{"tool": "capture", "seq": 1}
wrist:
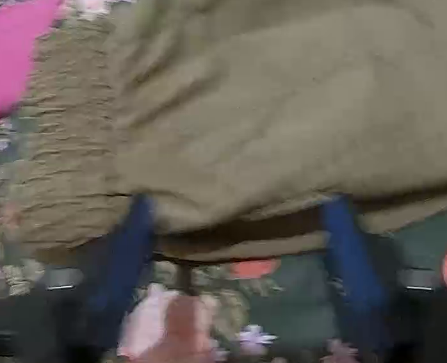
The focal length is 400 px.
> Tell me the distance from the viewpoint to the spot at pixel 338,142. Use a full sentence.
Relative to the camera, the spot at pixel 338,142 sits at a depth of 162 millimeters.
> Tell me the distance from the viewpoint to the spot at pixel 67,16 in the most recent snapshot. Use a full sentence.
The spot at pixel 67,16 in the most recent snapshot appears at a camera distance of 302 millimeters.
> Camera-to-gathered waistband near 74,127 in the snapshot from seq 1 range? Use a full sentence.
The gathered waistband near 74,127 in the snapshot from seq 1 lies at roughly 193 millimeters from the camera.
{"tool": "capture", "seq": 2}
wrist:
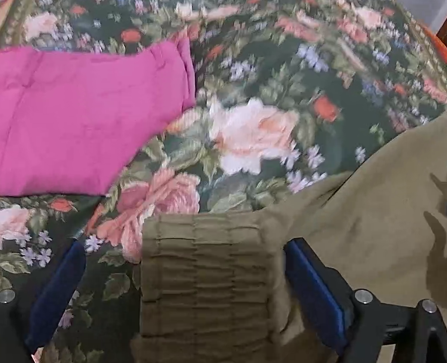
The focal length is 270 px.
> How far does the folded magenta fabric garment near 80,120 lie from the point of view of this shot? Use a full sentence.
The estimated depth of the folded magenta fabric garment near 80,120 from the camera is 218 millimeters.
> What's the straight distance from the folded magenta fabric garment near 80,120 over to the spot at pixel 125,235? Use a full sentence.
distance from the folded magenta fabric garment near 80,120 to the spot at pixel 125,235 is roughly 150 millimeters
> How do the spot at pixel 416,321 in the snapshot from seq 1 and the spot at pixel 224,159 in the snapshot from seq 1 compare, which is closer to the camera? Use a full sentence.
Measured from the camera, the closer of the spot at pixel 416,321 in the snapshot from seq 1 and the spot at pixel 224,159 in the snapshot from seq 1 is the spot at pixel 416,321 in the snapshot from seq 1.
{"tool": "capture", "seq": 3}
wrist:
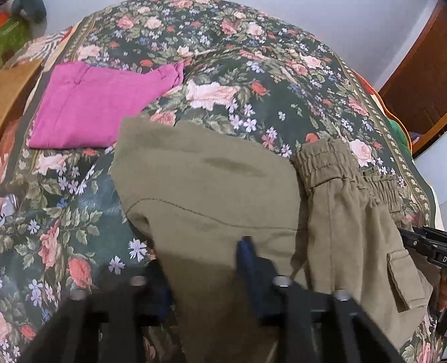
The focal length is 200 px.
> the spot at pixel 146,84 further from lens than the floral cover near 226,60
yes
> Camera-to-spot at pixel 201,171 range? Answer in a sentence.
The distance from the camera to the spot at pixel 201,171 comes out to 133 millimeters.
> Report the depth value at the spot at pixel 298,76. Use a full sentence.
The estimated depth of the spot at pixel 298,76 from the camera is 354 millimeters.
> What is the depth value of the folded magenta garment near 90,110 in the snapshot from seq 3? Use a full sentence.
The folded magenta garment near 90,110 in the snapshot from seq 3 appears at a camera distance of 232 millimeters.
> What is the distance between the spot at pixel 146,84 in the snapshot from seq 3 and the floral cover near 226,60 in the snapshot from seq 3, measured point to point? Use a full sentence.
The spot at pixel 146,84 in the snapshot from seq 3 and the floral cover near 226,60 in the snapshot from seq 3 sit about 140 millimeters from each other.
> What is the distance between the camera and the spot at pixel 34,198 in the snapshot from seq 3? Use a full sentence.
From the lens, the spot at pixel 34,198 in the snapshot from seq 3 is about 153 millimeters away.
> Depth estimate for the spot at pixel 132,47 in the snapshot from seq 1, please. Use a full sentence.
The camera sees the spot at pixel 132,47 in the snapshot from seq 1 at a depth of 216 millimeters.
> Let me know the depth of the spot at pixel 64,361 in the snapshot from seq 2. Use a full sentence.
The distance from the camera to the spot at pixel 64,361 in the snapshot from seq 2 is 97 millimeters.
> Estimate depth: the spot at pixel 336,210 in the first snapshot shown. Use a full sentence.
From where the picture was taken, the spot at pixel 336,210 in the first snapshot shown is about 112 millimeters away.
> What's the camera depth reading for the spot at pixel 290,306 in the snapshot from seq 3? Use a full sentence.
The distance from the camera to the spot at pixel 290,306 in the snapshot from seq 3 is 62 millimeters.
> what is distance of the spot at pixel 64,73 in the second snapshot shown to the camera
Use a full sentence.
Looking through the camera, the spot at pixel 64,73 in the second snapshot shown is about 227 millimeters away.
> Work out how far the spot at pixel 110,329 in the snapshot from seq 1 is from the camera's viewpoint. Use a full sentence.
Measured from the camera, the spot at pixel 110,329 in the snapshot from seq 1 is 78 millimeters away.
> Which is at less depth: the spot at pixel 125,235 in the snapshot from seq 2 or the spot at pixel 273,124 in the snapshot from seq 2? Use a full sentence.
Comparing the spot at pixel 125,235 in the snapshot from seq 2 with the spot at pixel 273,124 in the snapshot from seq 2, the nearer to the camera is the spot at pixel 125,235 in the snapshot from seq 2.
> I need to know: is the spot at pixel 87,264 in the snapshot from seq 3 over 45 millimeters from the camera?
yes
